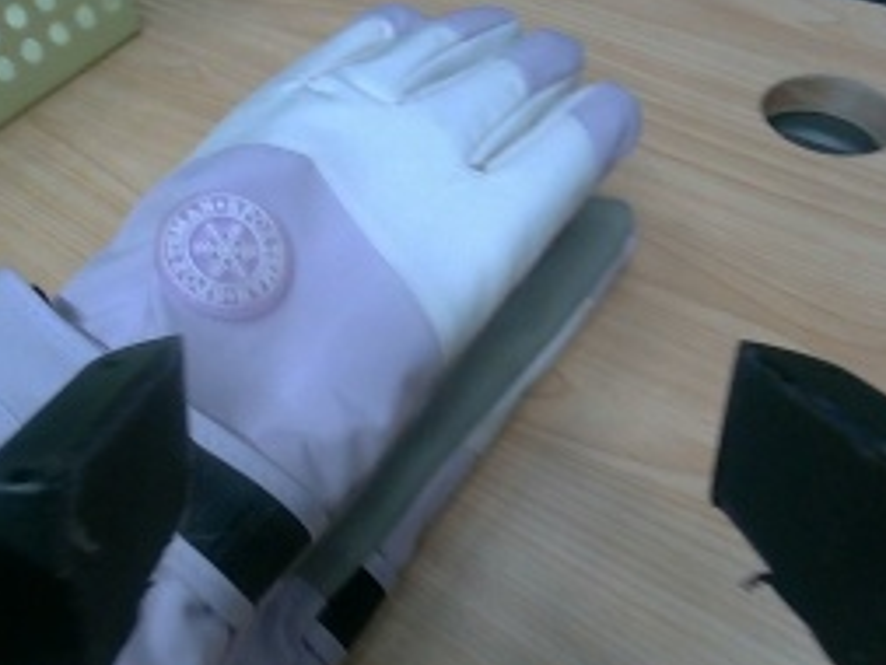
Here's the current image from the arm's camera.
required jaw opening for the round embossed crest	3.0 cm.
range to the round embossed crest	16.7 cm.
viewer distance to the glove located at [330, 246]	17.3 cm.
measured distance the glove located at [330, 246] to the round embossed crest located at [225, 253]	2.4 cm.
